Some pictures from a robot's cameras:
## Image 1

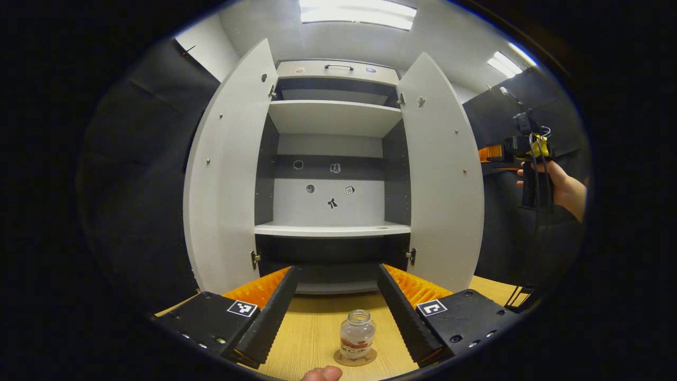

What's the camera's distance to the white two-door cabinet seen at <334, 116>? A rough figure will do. The depth is 562 millimetres.
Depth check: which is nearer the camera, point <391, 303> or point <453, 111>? It's point <391, 303>.
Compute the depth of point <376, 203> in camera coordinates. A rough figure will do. Looks like 733 millimetres.
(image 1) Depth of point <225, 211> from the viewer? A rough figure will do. Roughly 252 millimetres from the viewpoint.
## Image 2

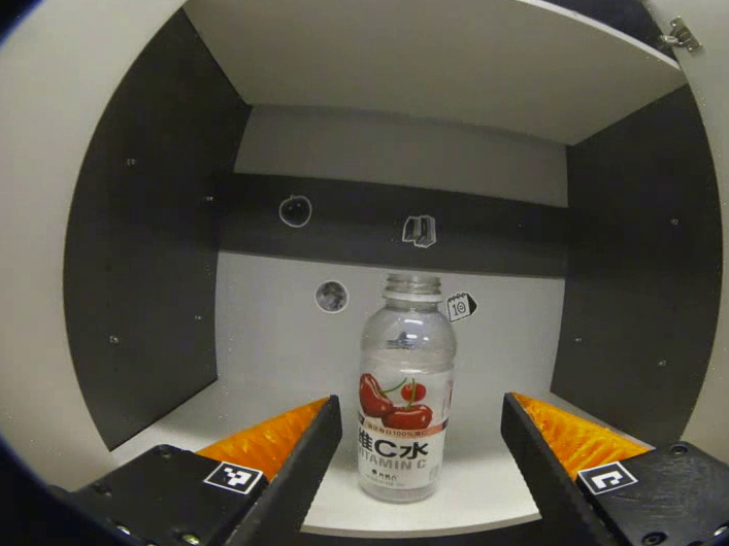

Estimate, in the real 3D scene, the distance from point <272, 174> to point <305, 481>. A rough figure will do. That's roughly 392 millimetres.
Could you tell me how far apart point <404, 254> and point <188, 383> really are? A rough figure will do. It comes to 322 millimetres.
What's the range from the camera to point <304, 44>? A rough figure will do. About 252 millimetres.
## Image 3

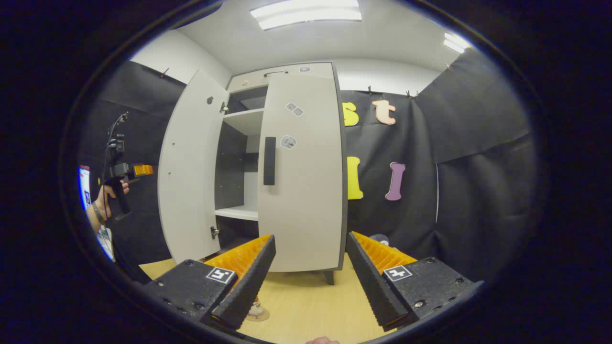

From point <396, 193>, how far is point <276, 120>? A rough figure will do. Best guess: 940 millimetres.
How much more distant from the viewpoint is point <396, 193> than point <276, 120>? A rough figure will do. Estimated 484 millimetres.
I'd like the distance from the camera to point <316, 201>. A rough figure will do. Looks like 452 millimetres.
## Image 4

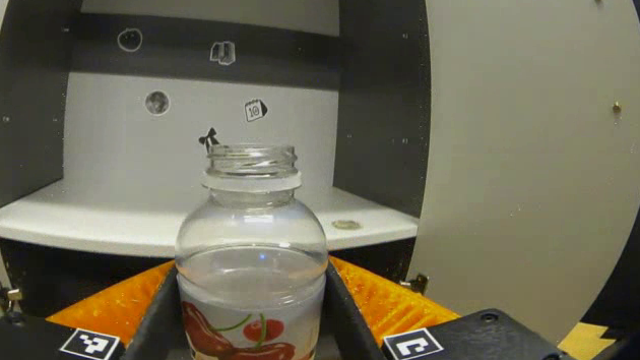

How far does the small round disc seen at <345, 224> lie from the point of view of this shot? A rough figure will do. Somewhere near 378 millimetres.
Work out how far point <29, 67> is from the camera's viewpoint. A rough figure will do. Its depth is about 238 millimetres.
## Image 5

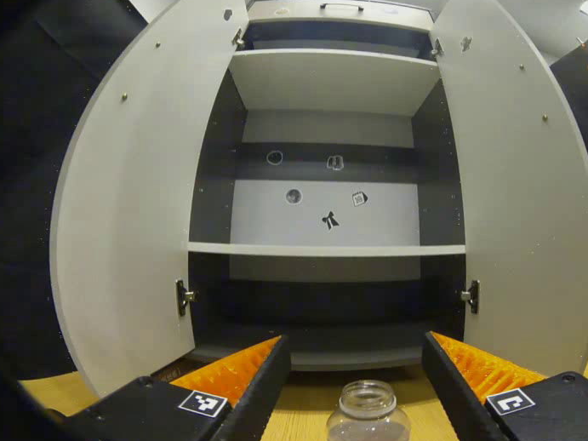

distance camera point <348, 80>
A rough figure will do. About 553 millimetres from the camera.
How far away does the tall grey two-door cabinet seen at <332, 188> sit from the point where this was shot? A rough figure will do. 677 millimetres.
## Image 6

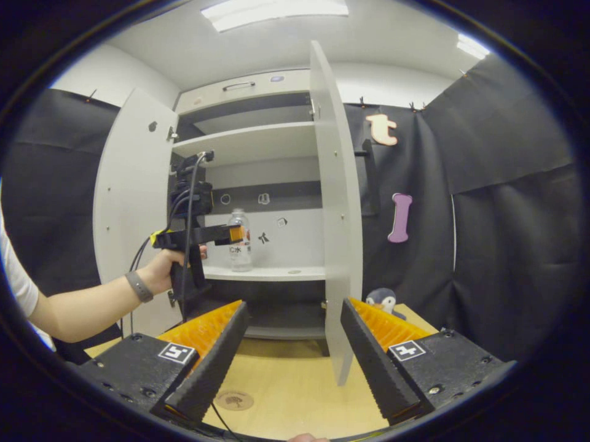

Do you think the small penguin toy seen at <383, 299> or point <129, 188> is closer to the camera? Point <129, 188>.
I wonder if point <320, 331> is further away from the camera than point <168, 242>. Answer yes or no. Yes.
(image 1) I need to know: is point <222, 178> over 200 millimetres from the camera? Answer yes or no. Yes.
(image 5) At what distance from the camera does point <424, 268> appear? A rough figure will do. Maybe 573 millimetres.
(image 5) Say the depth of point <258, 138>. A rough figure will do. I'd estimate 714 millimetres.
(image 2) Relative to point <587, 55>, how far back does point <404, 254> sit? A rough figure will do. My estimate is 219 millimetres.
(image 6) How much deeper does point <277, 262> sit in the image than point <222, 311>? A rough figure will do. My estimate is 636 millimetres.
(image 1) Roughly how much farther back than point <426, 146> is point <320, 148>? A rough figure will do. 329 millimetres.
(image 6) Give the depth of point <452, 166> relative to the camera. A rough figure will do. I'd estimate 843 millimetres.
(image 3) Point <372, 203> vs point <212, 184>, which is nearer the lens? Closer: point <212, 184>
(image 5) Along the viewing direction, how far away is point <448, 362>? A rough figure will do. Somewhere near 95 millimetres.
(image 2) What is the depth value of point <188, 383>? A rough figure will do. Approximately 329 millimetres.
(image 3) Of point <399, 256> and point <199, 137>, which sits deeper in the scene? Probably point <199, 137>.
